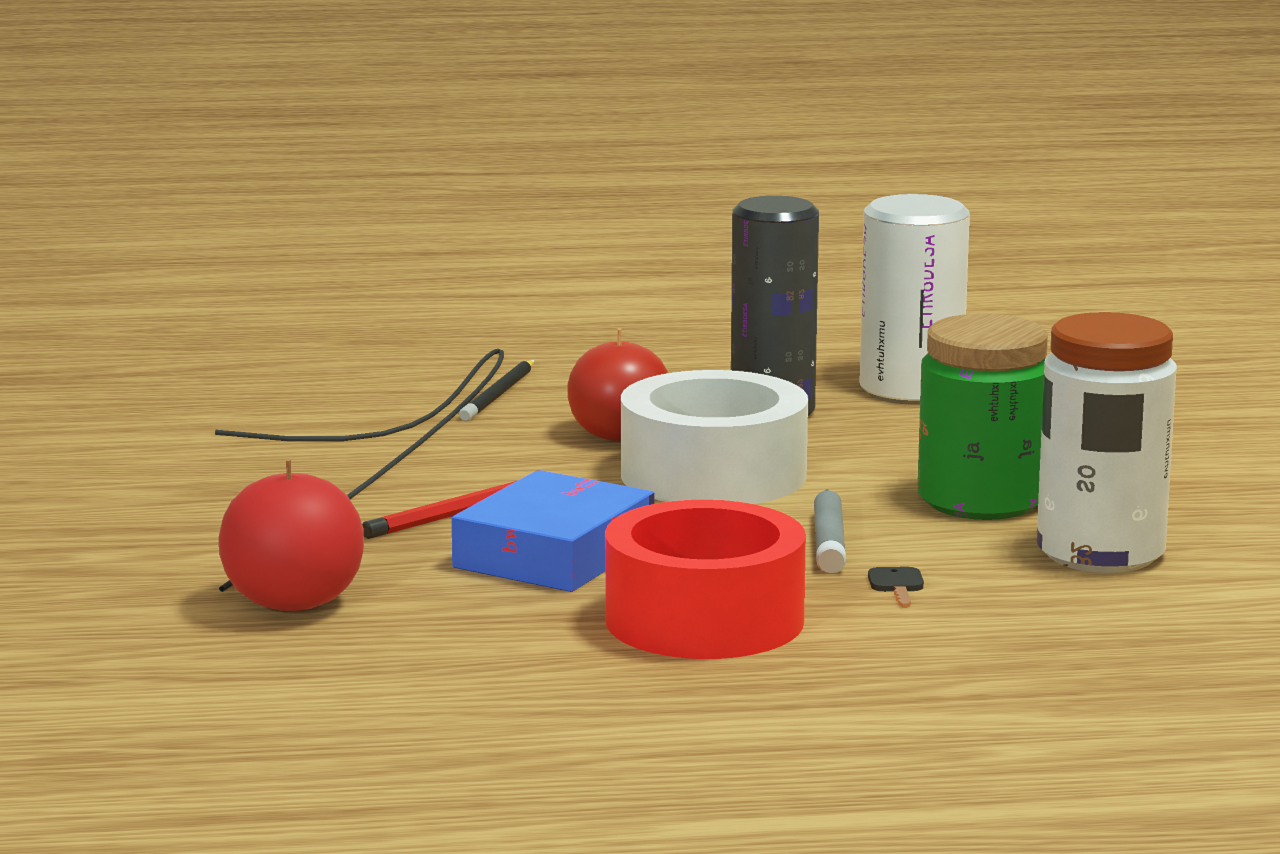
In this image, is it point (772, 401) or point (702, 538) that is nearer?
point (702, 538)

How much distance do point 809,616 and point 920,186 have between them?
95.3 centimetres

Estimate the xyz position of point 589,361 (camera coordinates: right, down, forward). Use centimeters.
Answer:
(-3.0, -3.9, 178.9)

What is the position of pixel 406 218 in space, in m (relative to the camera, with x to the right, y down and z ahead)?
(-0.183, -0.163, 2.331)

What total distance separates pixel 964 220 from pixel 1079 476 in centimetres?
31.6

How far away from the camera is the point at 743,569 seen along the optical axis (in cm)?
147.2

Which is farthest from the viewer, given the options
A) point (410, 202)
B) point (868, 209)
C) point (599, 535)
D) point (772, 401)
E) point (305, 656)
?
point (410, 202)

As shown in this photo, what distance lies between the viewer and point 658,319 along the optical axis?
2.061 m

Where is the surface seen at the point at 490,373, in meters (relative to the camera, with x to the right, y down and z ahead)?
(-0.097, -0.035, 1.930)

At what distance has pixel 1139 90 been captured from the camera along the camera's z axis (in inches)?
110.10

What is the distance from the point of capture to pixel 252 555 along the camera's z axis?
4.954 feet

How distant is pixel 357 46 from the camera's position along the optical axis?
300.1 cm

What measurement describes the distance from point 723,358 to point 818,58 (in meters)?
1.028

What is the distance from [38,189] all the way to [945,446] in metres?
1.024

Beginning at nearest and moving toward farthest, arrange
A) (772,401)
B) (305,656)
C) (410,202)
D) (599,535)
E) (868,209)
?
(305,656) < (599,535) < (772,401) < (868,209) < (410,202)

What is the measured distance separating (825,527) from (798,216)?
0.256 meters

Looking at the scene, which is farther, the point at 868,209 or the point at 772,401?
the point at 868,209

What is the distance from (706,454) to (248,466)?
0.280 metres

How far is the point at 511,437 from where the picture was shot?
181.6 cm

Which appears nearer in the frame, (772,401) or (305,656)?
(305,656)

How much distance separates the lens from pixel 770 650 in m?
1.494

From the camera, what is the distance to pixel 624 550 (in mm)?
1493

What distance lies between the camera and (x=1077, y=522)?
1.587m
